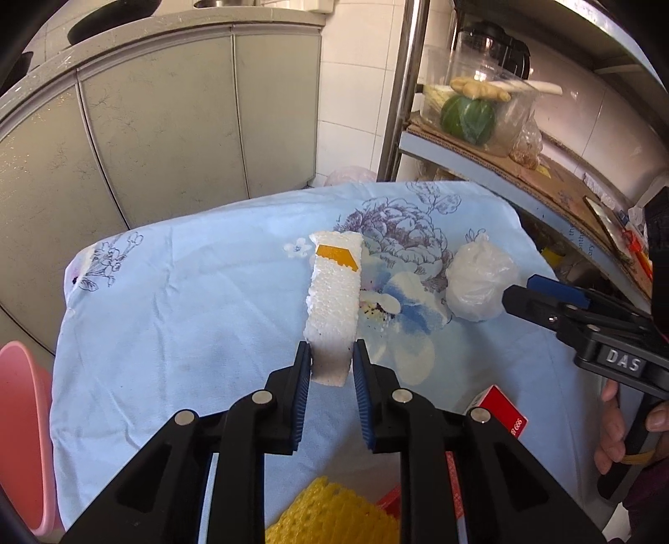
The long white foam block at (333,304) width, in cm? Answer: 2.6cm
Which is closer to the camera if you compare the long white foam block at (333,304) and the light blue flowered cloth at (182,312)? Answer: the long white foam block
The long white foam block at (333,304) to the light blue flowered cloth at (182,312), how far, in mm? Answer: 119mm
